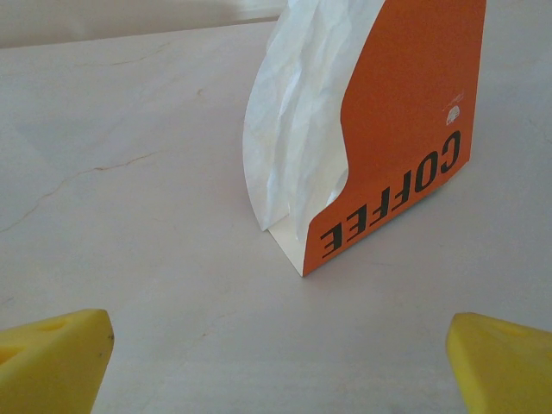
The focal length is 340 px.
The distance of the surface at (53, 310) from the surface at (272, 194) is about 14cm.
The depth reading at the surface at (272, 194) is 18cm.
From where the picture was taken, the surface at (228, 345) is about 16cm away.
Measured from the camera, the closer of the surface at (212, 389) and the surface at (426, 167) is the surface at (212, 389).
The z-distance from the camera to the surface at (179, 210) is 22cm.
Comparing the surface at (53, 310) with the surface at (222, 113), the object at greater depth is the surface at (222, 113).
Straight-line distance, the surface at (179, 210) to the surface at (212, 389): 11cm.
